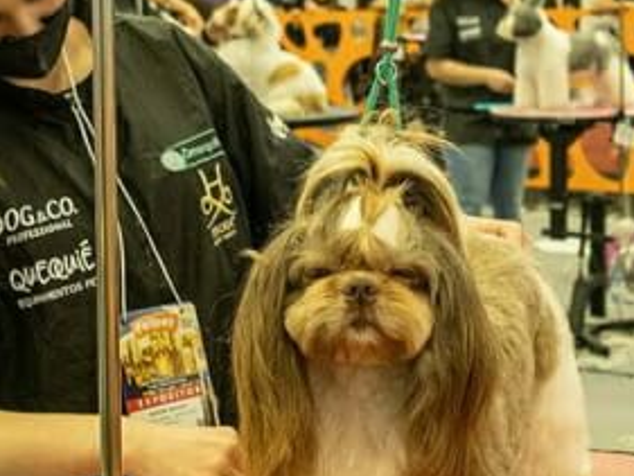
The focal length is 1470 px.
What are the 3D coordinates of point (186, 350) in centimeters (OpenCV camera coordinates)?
(-15, 13, 174)

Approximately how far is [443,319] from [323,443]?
17 cm

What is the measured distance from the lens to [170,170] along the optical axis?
5.79ft

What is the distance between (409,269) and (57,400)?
0.56 m

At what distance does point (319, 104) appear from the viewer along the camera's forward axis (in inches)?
276

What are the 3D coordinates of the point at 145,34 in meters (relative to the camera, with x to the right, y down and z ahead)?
(-0.21, -0.25, 1.84)

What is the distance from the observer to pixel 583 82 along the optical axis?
6.95 m

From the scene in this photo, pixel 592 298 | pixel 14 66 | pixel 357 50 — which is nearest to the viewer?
pixel 14 66

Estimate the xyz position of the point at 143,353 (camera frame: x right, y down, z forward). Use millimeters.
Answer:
(-198, 132, 1713)

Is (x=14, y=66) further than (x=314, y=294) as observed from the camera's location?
Yes

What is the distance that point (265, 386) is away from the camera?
4.35 feet

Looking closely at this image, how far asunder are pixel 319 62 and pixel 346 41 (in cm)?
37

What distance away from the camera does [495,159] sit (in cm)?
651

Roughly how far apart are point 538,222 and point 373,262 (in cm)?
838

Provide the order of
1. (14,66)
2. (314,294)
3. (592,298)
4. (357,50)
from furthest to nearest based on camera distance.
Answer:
(357,50)
(592,298)
(14,66)
(314,294)

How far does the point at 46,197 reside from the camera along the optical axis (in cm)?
167

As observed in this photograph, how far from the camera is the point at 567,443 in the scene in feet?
5.50

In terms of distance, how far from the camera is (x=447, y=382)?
131cm

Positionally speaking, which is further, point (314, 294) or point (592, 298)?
point (592, 298)

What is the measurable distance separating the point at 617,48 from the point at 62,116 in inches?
226

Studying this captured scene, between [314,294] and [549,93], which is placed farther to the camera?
[549,93]

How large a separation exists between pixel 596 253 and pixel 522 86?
2.67 ft

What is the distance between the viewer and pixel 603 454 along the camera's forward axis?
191cm
